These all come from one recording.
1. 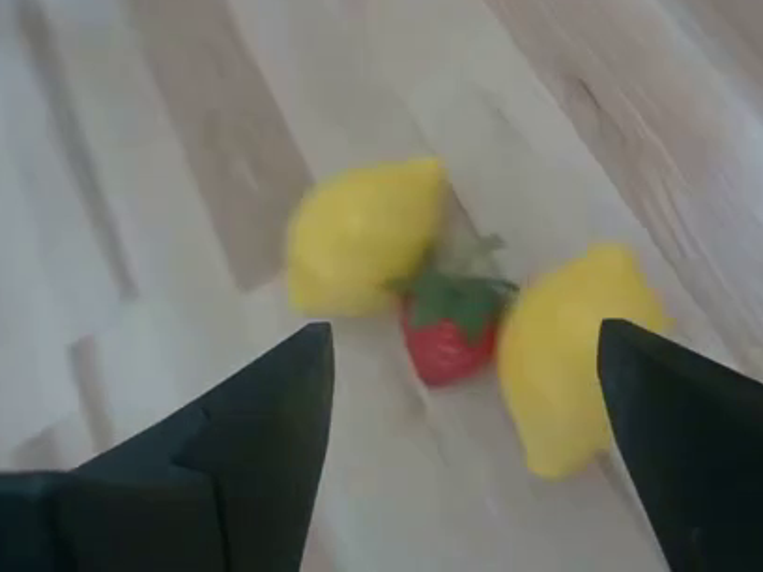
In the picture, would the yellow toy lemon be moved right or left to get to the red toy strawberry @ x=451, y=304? left
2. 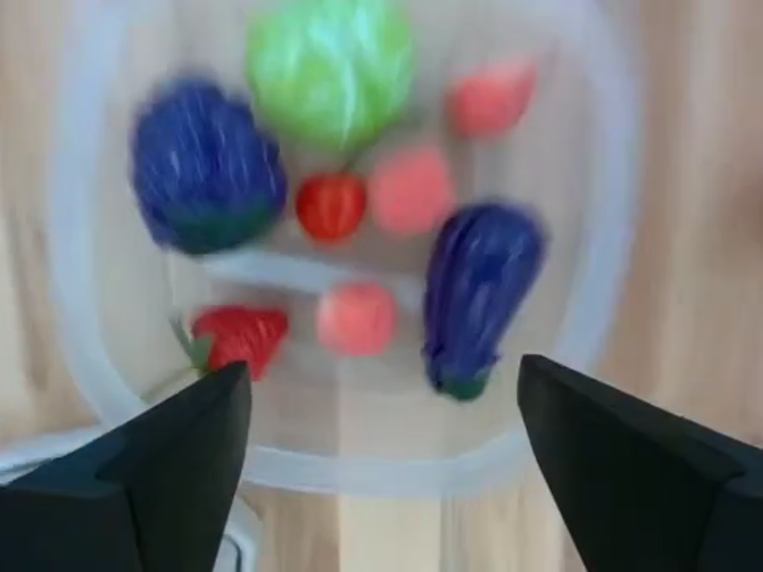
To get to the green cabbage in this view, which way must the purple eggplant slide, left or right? left
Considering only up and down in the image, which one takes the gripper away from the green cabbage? down
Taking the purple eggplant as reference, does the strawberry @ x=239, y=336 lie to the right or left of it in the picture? left
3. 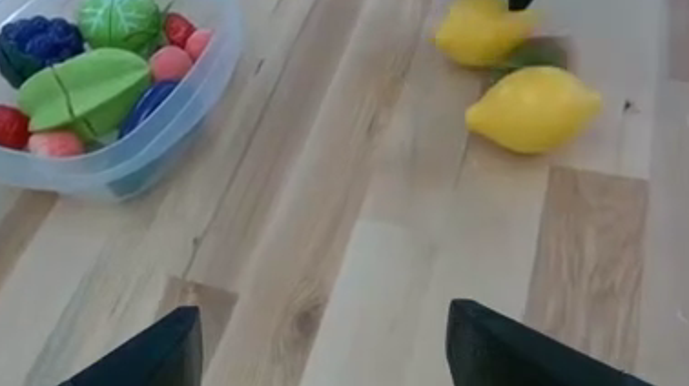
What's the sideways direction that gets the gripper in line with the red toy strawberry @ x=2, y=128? left
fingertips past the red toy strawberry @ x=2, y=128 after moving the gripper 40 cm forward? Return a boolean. True
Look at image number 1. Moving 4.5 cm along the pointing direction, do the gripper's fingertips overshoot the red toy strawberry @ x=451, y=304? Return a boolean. False
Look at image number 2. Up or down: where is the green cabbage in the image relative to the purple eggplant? up
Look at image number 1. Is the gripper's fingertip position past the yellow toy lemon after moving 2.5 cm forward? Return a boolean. False
